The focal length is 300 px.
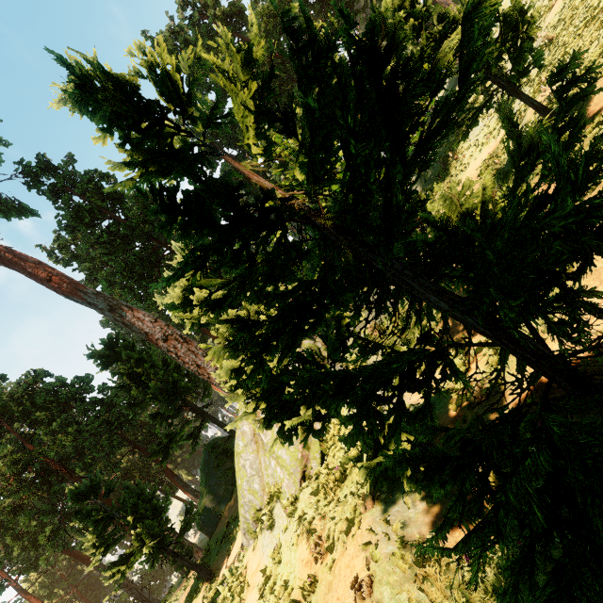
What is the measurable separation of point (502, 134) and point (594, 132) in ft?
48.6

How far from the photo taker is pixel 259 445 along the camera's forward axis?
11109 millimetres

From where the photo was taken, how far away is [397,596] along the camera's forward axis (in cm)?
412

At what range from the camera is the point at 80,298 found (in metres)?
16.8

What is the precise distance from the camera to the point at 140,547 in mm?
14797

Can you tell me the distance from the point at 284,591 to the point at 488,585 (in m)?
5.28

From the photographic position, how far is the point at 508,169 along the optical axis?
10820mm

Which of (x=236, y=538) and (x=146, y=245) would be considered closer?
(x=236, y=538)

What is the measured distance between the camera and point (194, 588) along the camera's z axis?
16609 millimetres

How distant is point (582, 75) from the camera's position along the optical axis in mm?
1247

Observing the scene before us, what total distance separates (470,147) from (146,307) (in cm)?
4190

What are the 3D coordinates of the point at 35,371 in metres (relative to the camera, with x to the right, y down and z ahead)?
(-26.28, 6.93, 29.77)

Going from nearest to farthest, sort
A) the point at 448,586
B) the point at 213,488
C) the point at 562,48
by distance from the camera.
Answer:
the point at 448,586 → the point at 562,48 → the point at 213,488

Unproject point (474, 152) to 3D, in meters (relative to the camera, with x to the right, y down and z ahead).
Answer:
(12.97, -11.20, 22.61)

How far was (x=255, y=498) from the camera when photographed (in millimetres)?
10430

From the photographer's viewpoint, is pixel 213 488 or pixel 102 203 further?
pixel 102 203

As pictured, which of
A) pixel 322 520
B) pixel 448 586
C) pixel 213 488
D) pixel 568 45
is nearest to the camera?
pixel 448 586

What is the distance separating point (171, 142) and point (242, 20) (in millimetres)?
50898

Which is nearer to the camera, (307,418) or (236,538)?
(307,418)

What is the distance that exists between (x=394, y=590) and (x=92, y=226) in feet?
107

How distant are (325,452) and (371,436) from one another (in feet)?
15.9

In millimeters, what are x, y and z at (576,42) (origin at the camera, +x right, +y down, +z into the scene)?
(11529, -10857, 12656)

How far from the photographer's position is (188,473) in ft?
237
